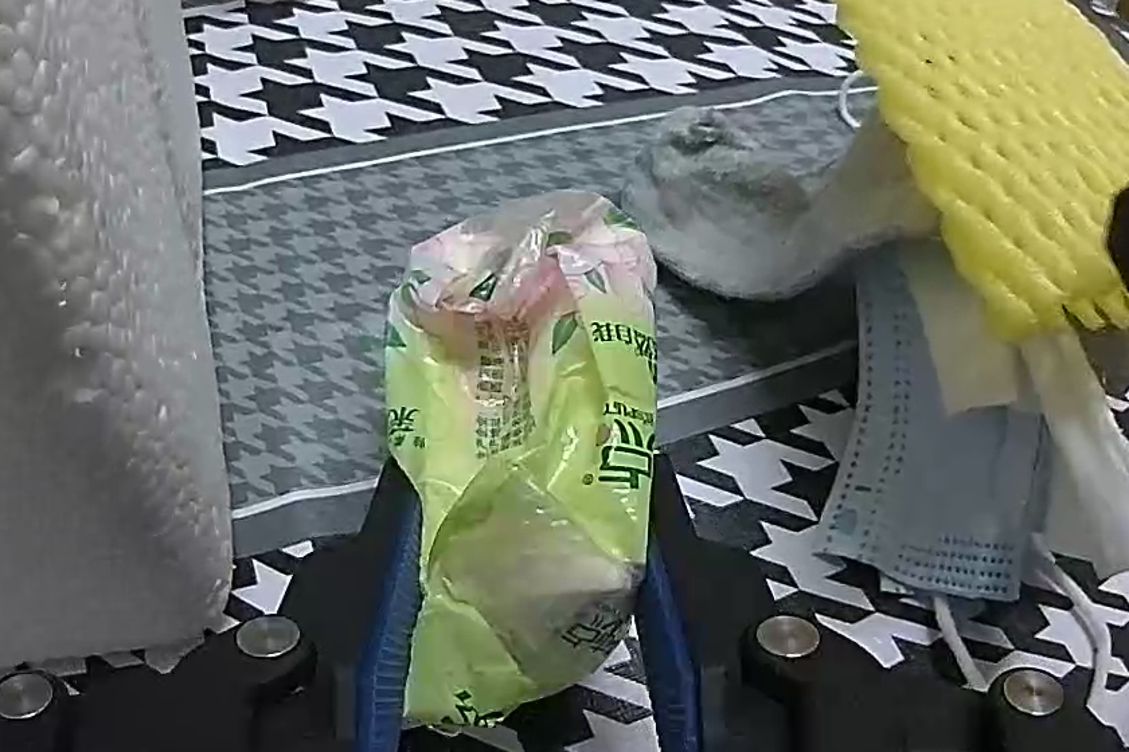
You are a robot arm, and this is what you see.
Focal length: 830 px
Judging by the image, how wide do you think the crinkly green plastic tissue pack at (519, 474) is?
about 36 mm
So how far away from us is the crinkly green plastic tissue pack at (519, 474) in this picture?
about 107 mm
